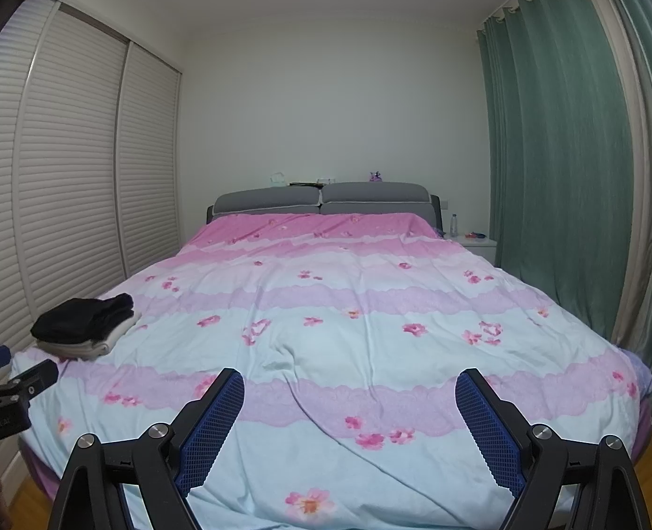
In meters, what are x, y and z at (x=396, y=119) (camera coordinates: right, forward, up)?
(0.566, 2.186, 1.238)

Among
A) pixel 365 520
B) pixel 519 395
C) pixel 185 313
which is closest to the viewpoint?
pixel 365 520

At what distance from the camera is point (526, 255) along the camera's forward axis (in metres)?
1.723

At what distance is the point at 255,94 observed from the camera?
221.2 centimetres

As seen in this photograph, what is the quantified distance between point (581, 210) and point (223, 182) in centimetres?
266.4

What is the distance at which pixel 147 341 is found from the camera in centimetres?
58.8

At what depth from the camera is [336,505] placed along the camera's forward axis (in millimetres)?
249

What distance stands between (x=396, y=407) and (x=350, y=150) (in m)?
2.211

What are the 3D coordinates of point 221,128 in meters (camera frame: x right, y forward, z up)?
(-0.937, 2.277, 1.221)

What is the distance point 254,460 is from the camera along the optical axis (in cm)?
31.5

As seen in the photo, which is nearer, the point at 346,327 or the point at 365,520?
the point at 365,520

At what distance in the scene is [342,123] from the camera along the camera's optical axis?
223.1 centimetres

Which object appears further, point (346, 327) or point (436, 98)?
point (436, 98)

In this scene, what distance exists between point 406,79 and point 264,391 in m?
2.593

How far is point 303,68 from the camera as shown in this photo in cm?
214.6

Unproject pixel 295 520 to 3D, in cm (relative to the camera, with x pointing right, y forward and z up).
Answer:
(-4.1, 23.3, -28.5)

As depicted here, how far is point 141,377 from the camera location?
1.526 ft

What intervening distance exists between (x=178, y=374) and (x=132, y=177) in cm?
203.0

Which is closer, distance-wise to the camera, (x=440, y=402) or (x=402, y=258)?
(x=440, y=402)

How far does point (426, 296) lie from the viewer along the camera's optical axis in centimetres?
74.2

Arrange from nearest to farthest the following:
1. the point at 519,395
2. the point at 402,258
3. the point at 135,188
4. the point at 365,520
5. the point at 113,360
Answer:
the point at 365,520 → the point at 519,395 → the point at 113,360 → the point at 402,258 → the point at 135,188

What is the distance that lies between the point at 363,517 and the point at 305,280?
0.693m

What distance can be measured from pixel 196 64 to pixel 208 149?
992 mm
